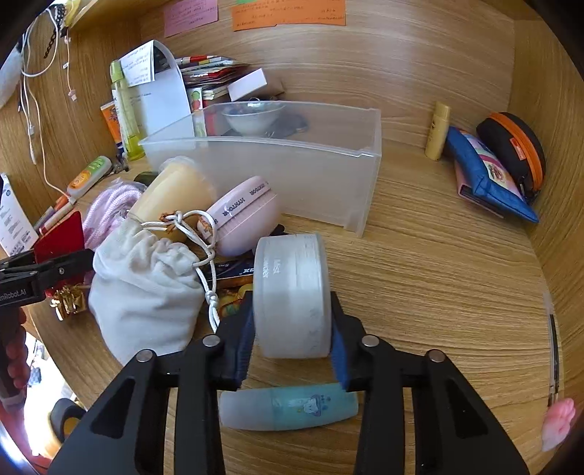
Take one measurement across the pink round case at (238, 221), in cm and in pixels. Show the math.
True size ≈ 4.8 cm
Edge pixels: (217, 237), (276, 195)
Apparent size = √((276 − 217)² + (237 − 195)²) = 72 px
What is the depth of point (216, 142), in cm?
17.1
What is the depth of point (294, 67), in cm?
31.2
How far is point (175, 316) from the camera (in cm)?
11.1
